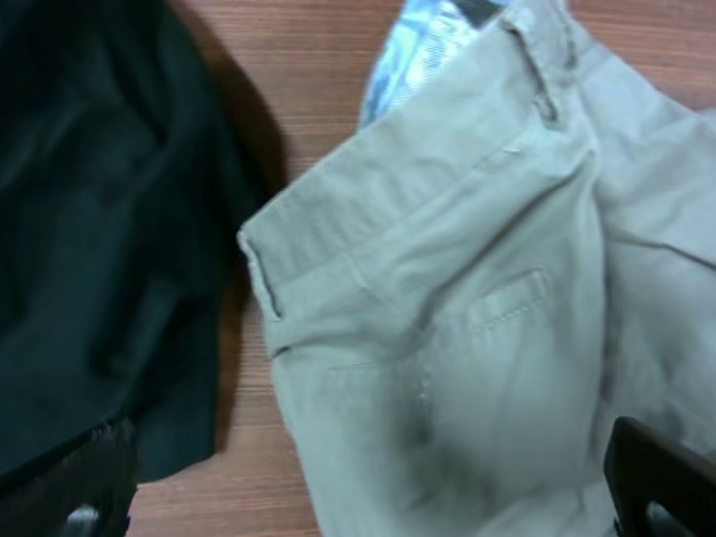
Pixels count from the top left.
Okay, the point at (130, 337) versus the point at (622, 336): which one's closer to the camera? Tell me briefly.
The point at (130, 337).
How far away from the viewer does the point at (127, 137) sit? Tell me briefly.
The depth is 21.8 centimetres.
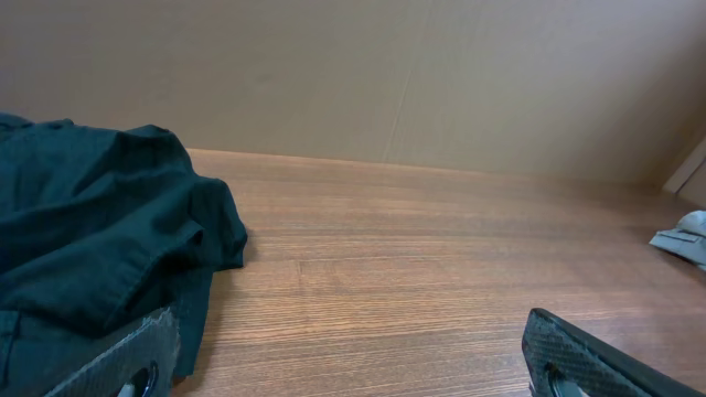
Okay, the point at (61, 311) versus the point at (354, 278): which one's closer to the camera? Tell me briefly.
The point at (61, 311).
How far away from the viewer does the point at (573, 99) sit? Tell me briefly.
The depth is 69.3 centimetres.
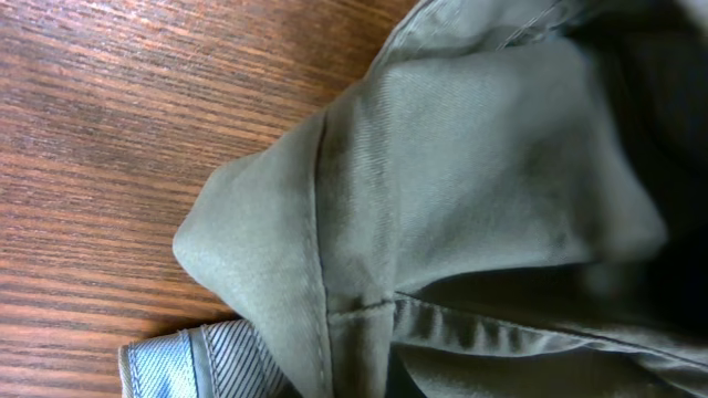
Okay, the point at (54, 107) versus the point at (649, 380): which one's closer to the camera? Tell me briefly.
The point at (54, 107).
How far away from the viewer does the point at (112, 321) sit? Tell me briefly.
The depth is 10.3 centimetres.
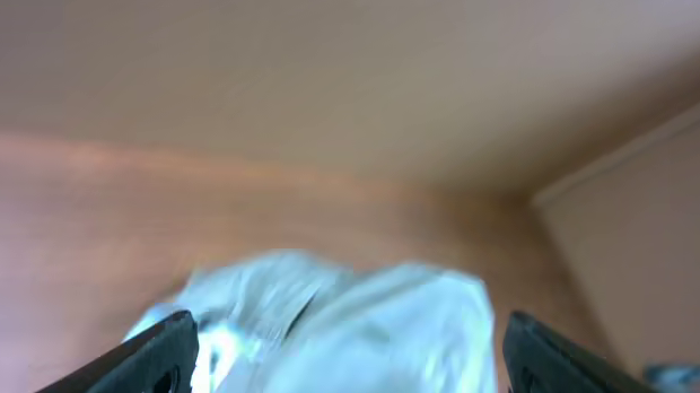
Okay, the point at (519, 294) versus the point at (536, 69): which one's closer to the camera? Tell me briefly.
The point at (536, 69).
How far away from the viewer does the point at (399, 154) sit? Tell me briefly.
The depth is 62.8 centimetres.
